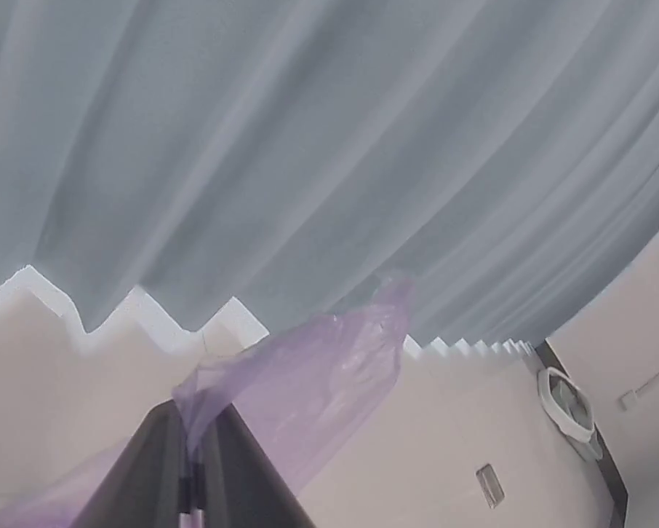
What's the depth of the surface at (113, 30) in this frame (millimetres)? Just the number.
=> 251
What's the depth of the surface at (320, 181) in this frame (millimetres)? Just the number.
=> 426
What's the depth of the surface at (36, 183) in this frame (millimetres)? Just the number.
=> 304
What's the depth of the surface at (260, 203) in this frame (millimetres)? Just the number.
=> 445
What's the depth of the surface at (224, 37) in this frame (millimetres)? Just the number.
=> 261
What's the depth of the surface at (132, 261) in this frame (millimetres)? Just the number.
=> 384
